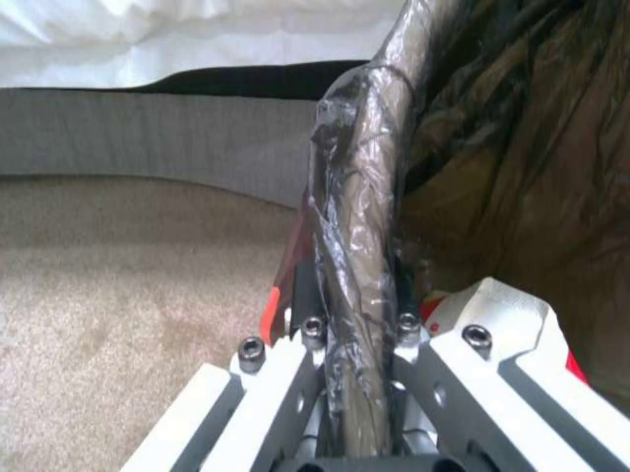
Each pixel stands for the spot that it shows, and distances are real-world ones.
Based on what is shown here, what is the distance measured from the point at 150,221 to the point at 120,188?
9.2cm

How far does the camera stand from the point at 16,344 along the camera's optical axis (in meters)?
0.419

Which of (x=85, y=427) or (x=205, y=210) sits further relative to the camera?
(x=205, y=210)

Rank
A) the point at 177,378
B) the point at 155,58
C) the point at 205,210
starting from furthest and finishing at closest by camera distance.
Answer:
1. the point at 205,210
2. the point at 177,378
3. the point at 155,58

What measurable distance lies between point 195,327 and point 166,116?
268 millimetres

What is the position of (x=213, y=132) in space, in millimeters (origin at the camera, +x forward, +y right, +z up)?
(533, -167, 131)

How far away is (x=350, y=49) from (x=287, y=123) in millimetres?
187

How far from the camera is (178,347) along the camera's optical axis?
444mm

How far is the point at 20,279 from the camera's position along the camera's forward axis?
46.2 cm

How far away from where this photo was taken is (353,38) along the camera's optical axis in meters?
0.308

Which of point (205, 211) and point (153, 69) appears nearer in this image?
point (153, 69)

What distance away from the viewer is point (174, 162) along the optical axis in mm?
582

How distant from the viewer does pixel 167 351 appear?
441 mm

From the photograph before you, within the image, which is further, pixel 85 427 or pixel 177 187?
pixel 177 187

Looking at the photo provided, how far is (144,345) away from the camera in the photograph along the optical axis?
0.441 meters

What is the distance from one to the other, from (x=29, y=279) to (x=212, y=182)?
0.290 metres

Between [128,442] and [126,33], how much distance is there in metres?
0.346

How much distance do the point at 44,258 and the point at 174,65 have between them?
1.162 feet

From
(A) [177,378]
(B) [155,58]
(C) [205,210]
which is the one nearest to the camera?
(B) [155,58]

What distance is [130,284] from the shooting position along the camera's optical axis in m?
0.487

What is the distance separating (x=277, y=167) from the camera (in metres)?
0.535

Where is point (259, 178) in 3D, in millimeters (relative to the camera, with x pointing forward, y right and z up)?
(561, -95, 78)

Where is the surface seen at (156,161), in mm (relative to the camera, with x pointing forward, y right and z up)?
(583, -287, 105)
